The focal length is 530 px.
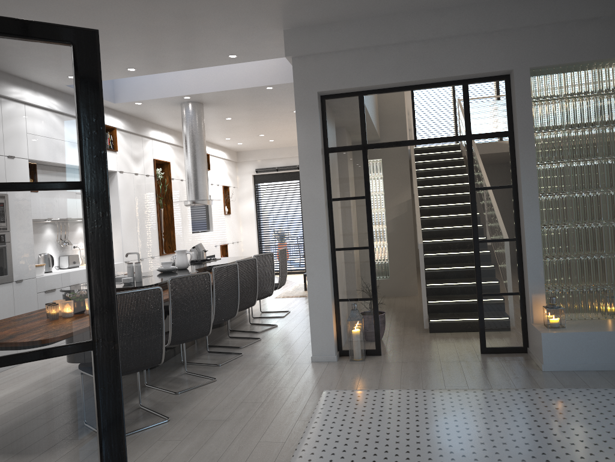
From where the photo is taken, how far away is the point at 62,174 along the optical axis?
163cm

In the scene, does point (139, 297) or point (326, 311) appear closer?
point (139, 297)

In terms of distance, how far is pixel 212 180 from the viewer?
12438 mm

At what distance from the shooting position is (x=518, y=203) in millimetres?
5151

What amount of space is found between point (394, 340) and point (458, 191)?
3.84 meters

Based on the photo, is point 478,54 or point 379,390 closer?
point 379,390

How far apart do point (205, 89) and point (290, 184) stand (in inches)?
270

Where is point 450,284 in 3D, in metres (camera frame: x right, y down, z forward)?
(1.83, 0.86, 6.79)

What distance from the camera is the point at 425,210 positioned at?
8565 mm

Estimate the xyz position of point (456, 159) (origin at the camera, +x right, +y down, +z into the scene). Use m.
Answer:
(2.77, -1.07, 9.88)

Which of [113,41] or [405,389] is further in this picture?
[113,41]

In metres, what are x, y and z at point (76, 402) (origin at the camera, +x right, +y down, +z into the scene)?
(-0.71, 0.57, 1.63)

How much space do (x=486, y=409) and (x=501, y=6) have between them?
11.7 feet

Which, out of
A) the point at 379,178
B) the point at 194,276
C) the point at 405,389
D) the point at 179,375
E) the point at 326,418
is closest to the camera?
the point at 326,418

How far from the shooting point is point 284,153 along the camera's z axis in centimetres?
1394

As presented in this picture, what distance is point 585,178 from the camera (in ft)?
16.3

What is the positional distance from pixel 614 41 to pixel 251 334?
5.12 metres

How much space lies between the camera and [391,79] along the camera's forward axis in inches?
205

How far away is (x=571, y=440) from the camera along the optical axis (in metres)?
3.17

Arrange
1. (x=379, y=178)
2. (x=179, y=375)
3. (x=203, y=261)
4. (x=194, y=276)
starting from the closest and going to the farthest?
(x=194, y=276) < (x=179, y=375) < (x=203, y=261) < (x=379, y=178)

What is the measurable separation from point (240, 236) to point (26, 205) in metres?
12.7

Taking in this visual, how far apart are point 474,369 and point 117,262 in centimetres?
584

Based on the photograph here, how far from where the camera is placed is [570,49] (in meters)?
4.88
